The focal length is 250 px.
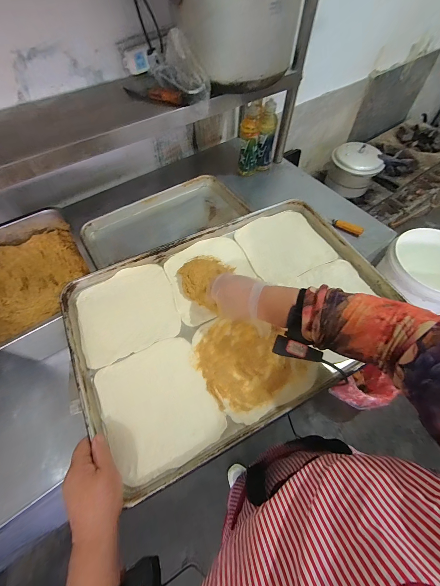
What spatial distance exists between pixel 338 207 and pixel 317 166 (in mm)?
1017

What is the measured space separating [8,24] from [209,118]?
634 millimetres

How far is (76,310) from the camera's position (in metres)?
0.503

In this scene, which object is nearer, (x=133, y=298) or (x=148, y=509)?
(x=133, y=298)

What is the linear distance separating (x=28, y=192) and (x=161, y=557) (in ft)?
4.908

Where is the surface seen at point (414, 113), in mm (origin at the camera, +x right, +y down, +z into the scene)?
(1561, -1446, 1974)

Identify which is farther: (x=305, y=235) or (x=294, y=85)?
(x=294, y=85)

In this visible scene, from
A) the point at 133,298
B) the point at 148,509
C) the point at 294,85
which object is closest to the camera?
the point at 133,298

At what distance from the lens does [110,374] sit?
0.425m

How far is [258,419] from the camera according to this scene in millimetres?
396

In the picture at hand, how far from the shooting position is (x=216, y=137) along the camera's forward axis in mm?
1112

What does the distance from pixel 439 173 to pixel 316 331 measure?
232.2 centimetres

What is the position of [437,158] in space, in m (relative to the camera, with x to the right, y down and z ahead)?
(1.559, -0.962, 1.759)

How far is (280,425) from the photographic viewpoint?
46.90 inches

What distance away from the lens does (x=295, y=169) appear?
0.984 metres

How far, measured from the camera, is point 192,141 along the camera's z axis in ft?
3.378

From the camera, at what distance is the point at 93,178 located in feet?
3.081

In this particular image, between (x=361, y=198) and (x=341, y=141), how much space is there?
1.626 feet

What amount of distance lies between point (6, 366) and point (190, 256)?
0.523 m

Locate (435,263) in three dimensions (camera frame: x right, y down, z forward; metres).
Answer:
(0.851, -0.115, 0.972)

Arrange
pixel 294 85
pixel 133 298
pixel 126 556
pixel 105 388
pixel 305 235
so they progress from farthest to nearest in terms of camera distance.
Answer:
1. pixel 126 556
2. pixel 294 85
3. pixel 305 235
4. pixel 133 298
5. pixel 105 388

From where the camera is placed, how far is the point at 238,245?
1.880 ft

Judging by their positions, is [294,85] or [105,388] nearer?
[105,388]
